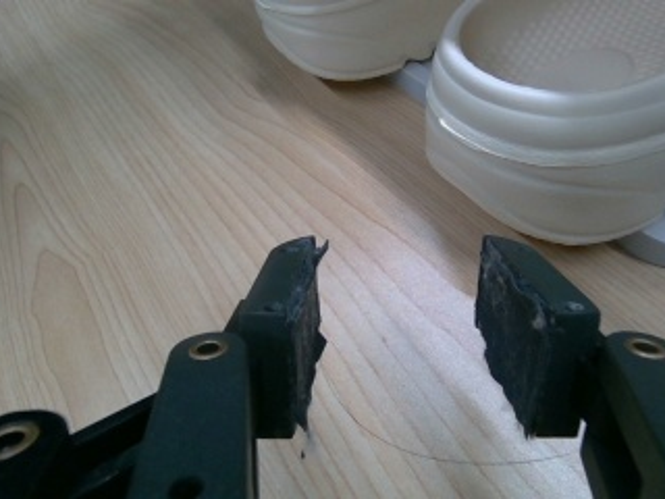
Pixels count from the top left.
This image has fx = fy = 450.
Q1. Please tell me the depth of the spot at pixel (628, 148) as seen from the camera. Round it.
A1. The camera is 11 cm from the spot at pixel (628, 148).

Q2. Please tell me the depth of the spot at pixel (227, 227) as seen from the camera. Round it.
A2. The camera is 20 cm from the spot at pixel (227, 227).

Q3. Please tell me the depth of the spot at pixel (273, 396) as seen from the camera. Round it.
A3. The camera is 8 cm from the spot at pixel (273, 396).

